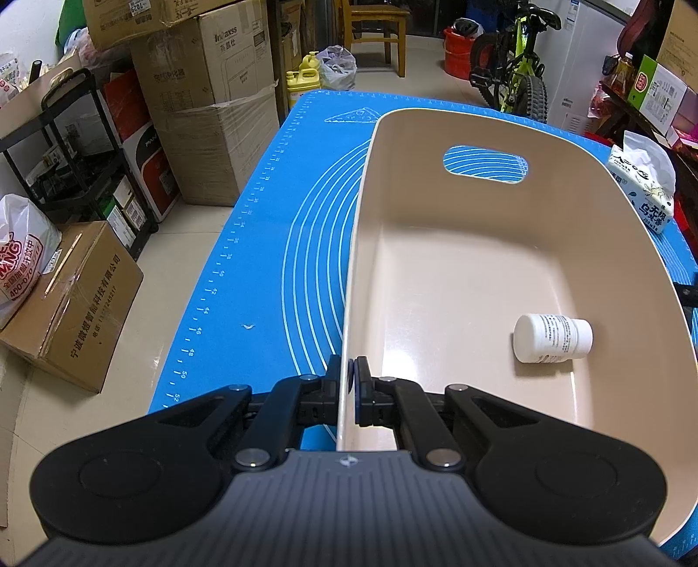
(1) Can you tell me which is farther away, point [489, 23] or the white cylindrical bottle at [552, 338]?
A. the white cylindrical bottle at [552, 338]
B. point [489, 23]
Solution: B
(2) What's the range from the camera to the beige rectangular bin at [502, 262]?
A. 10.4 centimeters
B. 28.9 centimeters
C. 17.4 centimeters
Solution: B
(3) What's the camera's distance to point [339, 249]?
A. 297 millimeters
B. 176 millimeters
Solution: A
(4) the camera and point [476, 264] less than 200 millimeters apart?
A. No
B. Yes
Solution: A
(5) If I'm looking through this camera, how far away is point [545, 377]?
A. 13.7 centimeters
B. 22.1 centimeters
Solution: B
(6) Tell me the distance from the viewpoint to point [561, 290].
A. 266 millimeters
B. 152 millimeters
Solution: A
